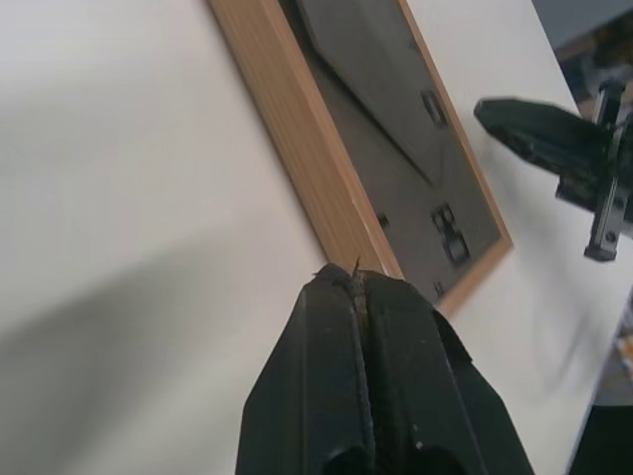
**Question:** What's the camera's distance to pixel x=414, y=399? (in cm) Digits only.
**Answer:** 6.3

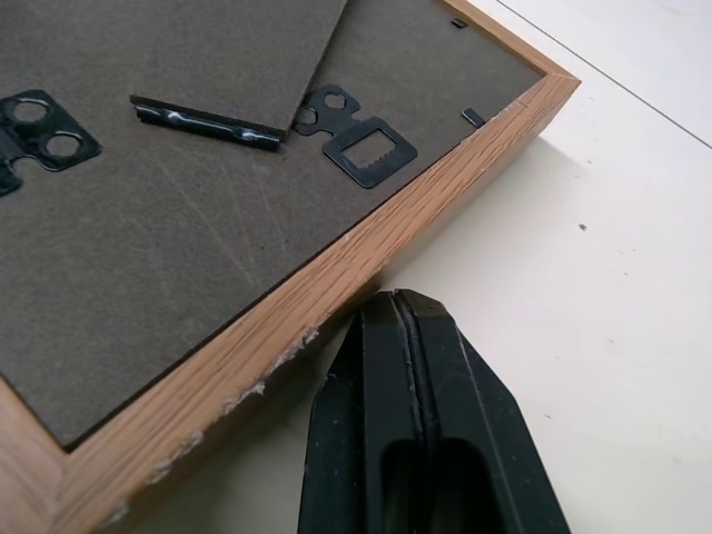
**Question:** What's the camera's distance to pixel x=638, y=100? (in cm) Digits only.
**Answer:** 19.7

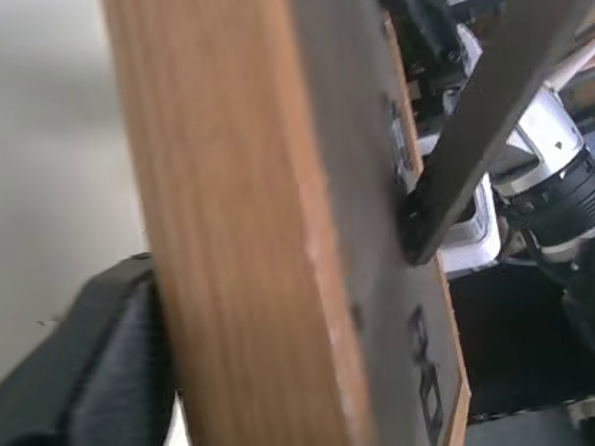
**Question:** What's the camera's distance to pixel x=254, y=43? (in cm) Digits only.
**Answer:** 6.7

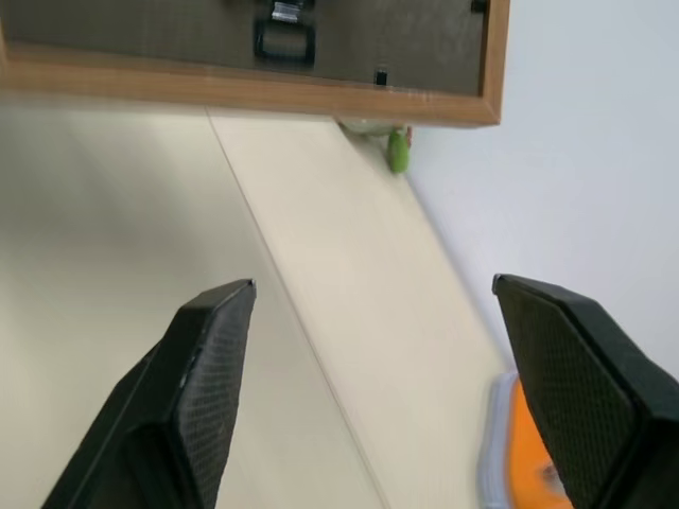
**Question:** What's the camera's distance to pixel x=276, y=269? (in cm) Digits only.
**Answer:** 34.2

